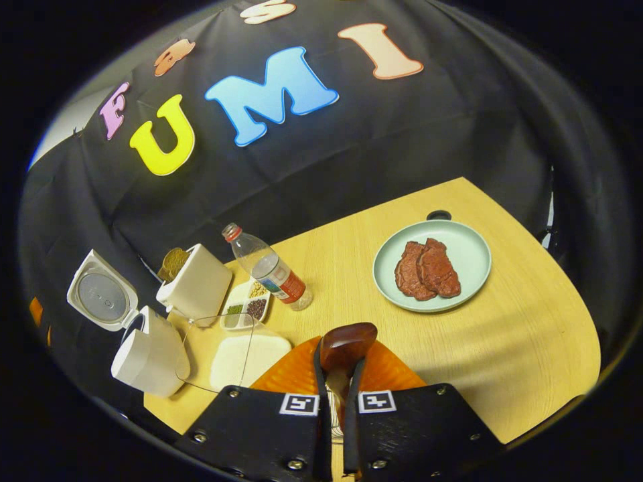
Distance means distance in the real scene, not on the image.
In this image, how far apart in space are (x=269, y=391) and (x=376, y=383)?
0.161 feet

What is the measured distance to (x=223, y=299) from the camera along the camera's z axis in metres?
0.56

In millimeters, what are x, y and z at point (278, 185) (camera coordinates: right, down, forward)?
(-134, -197, 645)

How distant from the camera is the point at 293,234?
0.75m

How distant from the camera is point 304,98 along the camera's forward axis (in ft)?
1.58

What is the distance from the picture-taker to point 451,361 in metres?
0.19

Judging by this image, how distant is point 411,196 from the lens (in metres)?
0.52

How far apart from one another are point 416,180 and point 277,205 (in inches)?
17.47

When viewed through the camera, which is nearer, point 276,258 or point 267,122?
point 276,258

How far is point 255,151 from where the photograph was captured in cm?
58.5

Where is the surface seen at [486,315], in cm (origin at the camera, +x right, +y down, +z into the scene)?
(21.4, 11.1, 20.5)

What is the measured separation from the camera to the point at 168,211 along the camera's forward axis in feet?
2.33

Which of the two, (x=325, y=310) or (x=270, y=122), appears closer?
(x=325, y=310)

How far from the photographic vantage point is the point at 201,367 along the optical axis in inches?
14.70

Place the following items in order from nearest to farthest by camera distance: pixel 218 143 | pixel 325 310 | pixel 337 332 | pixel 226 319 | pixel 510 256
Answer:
pixel 337 332
pixel 510 256
pixel 325 310
pixel 226 319
pixel 218 143

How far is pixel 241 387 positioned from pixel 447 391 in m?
0.09

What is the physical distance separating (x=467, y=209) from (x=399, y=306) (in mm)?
277

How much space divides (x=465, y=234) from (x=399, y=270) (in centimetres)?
13.7

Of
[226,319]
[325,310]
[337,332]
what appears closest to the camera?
[337,332]

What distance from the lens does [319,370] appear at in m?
0.09

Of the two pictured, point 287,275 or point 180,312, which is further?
point 180,312

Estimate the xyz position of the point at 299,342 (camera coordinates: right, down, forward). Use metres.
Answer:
(-0.040, 0.198, 0.334)

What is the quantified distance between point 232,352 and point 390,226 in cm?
47.3
